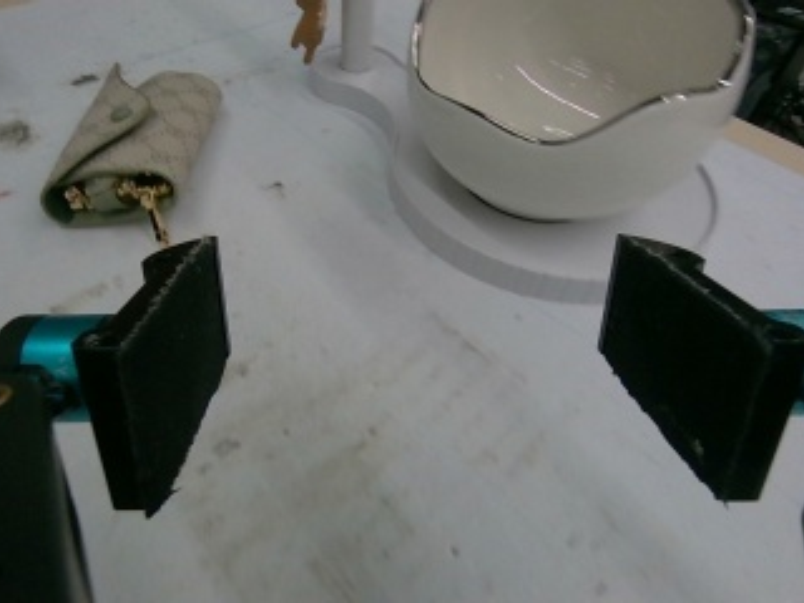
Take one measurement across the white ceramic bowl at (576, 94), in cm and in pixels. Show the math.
True size ≈ 11.9 cm
Opposite edges: (413, 110), (732, 110)
Apparent size = 732 - 413 = 319 px
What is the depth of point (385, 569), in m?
0.160
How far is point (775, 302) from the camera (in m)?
0.246
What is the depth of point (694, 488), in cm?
18.6
